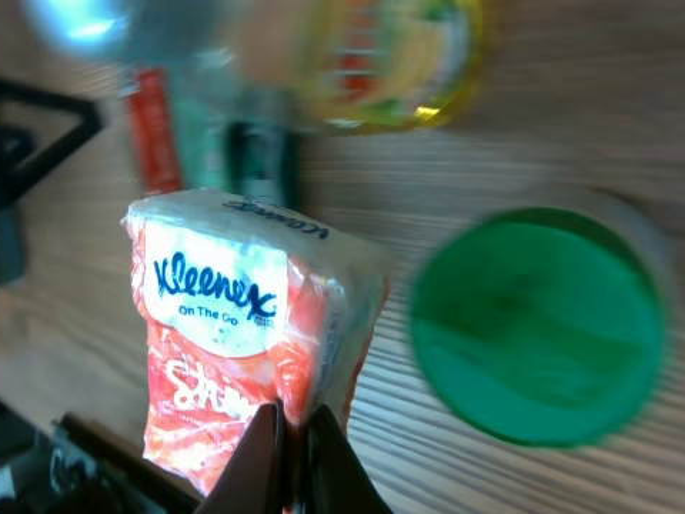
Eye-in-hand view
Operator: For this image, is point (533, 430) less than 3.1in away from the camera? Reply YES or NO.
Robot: NO.
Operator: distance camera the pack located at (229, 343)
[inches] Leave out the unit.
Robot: 3.7
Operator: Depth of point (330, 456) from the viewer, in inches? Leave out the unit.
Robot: 2.7
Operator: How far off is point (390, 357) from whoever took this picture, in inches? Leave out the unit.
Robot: 10.0
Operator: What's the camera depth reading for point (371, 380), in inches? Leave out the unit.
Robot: 10.5
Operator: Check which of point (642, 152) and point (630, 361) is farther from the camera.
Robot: point (642, 152)
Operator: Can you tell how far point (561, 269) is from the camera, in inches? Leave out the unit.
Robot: 4.8
